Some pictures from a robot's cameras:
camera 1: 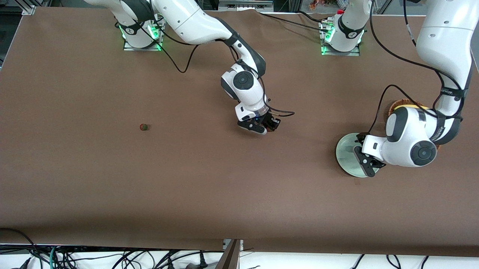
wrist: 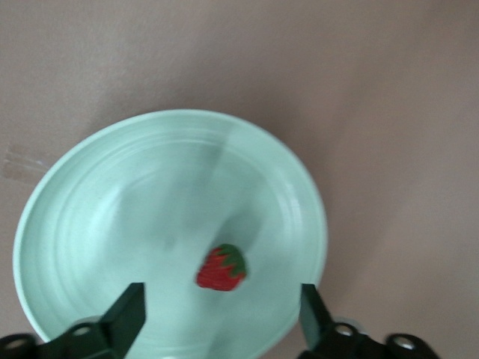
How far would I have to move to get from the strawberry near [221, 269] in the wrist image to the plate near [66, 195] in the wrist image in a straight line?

approximately 10.7 cm

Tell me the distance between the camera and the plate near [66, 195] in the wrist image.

approximately 17.6 cm

